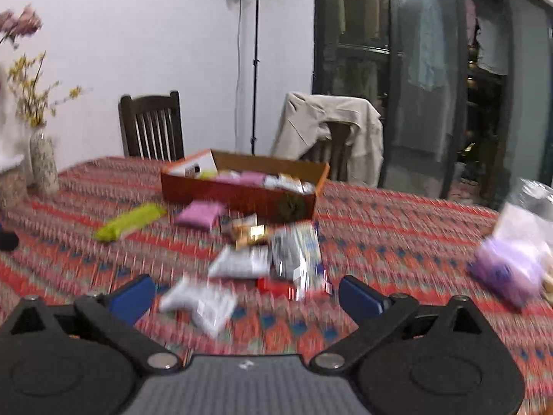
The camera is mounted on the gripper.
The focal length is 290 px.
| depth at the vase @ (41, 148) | 59.0 cm. |
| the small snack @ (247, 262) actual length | 8.3 cm. |
